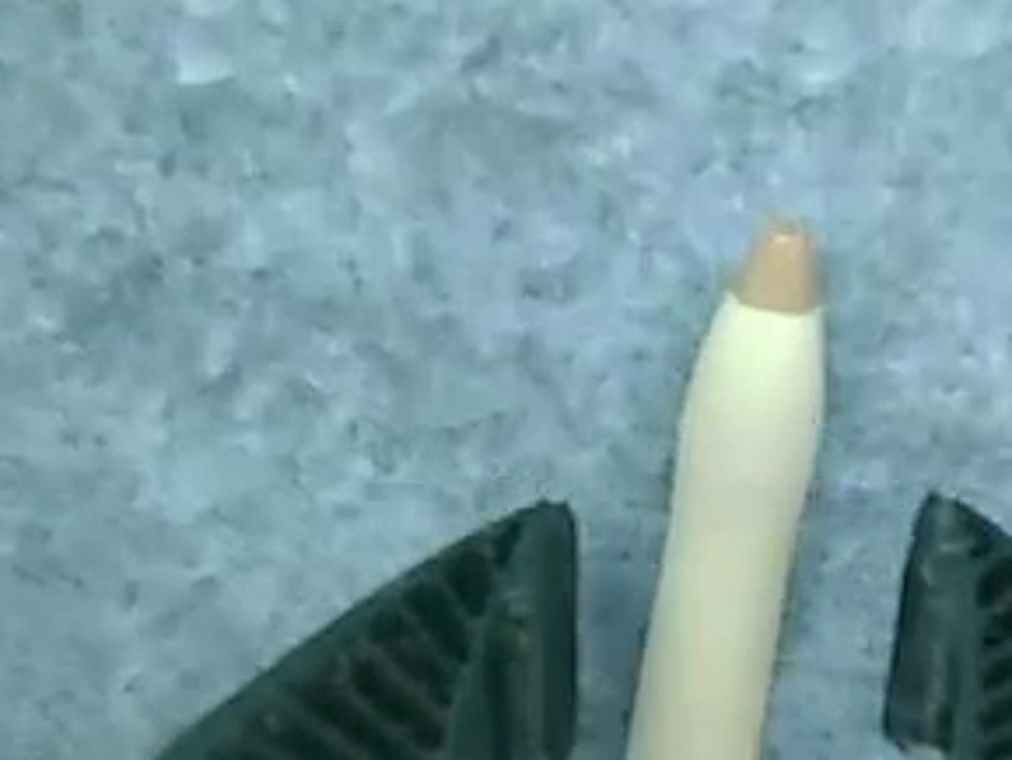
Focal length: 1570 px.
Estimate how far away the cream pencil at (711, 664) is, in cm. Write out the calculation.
Real size ≈ 1.1 cm
Opposite edges: (644, 653), (772, 675)
Size in the image = √((772 − 644)² + (675 − 653)²) = 130 px
Depth = focal length × real size ÷ size in the image = 1570 × 1.1 ÷ 130 = 13.3 cm
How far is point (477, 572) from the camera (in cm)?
11.8
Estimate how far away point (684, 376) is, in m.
0.13
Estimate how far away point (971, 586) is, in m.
0.11
